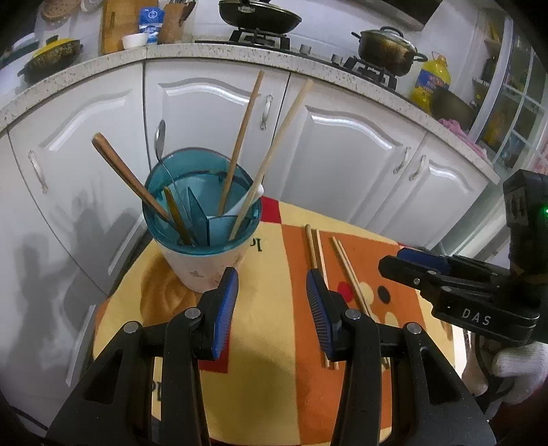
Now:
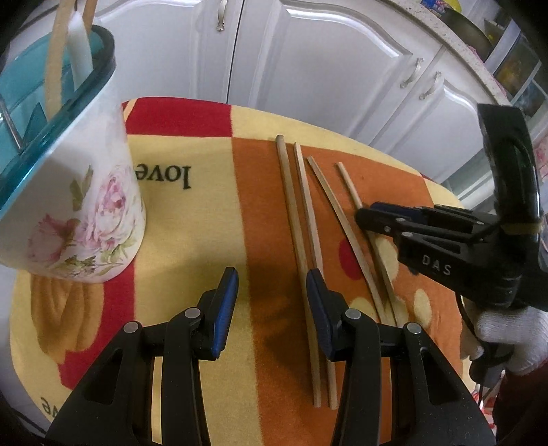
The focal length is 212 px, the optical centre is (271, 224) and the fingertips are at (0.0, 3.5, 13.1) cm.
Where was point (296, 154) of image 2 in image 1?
[316, 236]
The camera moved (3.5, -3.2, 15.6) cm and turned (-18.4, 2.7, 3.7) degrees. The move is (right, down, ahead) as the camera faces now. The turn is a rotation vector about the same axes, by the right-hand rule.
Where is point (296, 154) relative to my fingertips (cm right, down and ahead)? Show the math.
Same point in image 1: (316, 236)
Lens distortion: too large to triangulate
Estimated depth ~ 19.4 cm
Right of the camera ~ 2.4 cm
Down from the camera ~ -6.7 cm
Offset = (right, down, depth) - fingertips = (2.4, -6.7, 19.4) - (0.0, 3.5, 13.1) = (2.4, -10.2, 6.3) cm
If I closed now, would that point be between the fingertips? no
